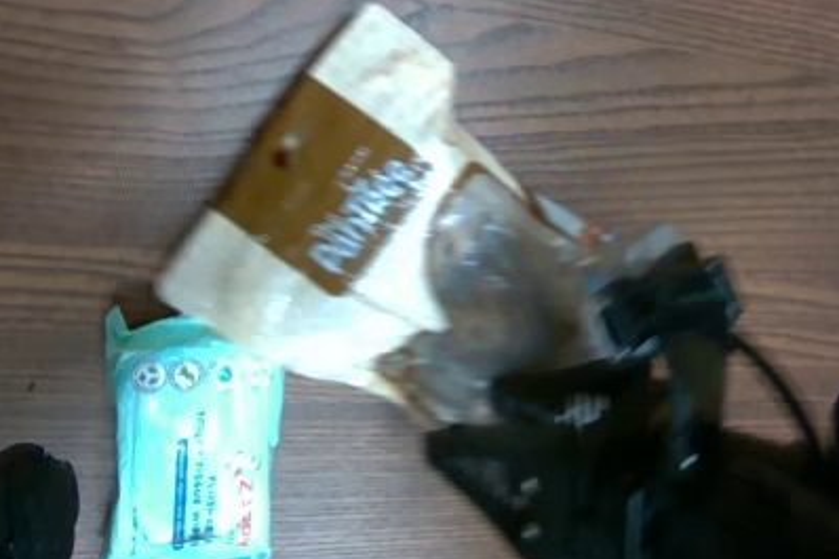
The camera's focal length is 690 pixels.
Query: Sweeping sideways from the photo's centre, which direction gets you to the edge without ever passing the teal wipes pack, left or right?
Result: Right.
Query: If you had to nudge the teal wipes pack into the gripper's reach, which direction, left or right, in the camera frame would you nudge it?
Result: Right.
